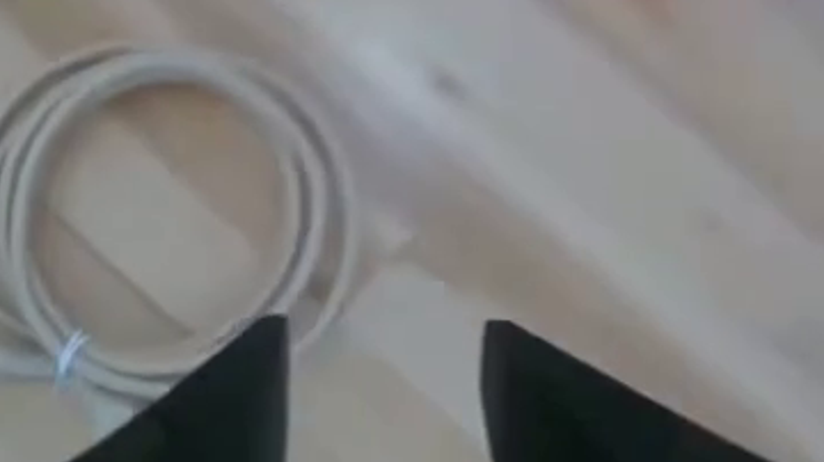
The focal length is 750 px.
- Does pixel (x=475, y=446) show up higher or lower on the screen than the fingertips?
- lower
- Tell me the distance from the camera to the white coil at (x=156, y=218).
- 30.7 centimetres
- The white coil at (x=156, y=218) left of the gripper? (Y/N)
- Y
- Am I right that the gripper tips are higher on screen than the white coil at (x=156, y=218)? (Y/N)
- N
